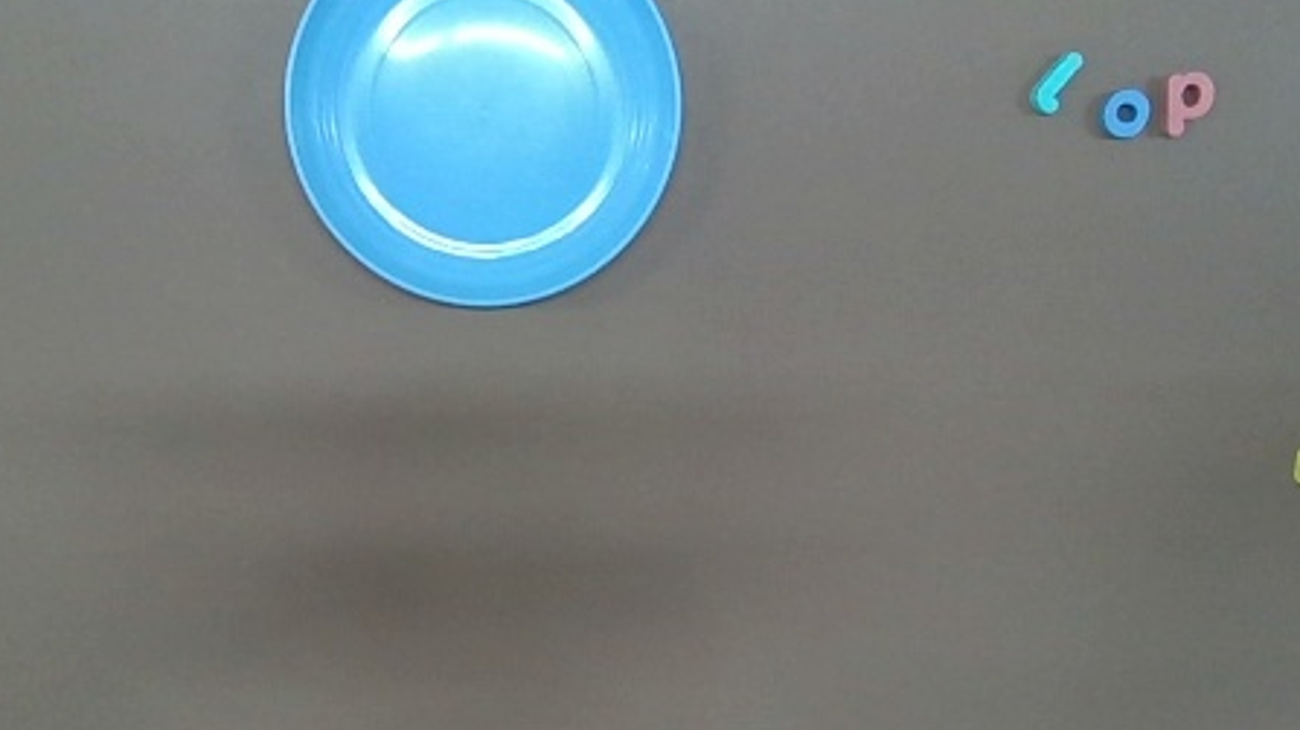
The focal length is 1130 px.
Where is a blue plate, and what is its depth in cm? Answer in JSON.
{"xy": [481, 74], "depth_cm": 57.4}
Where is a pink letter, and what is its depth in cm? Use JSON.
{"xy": [1188, 88], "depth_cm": 59.6}
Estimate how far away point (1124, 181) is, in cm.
60.9
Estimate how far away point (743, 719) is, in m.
0.67
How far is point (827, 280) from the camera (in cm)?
61.3
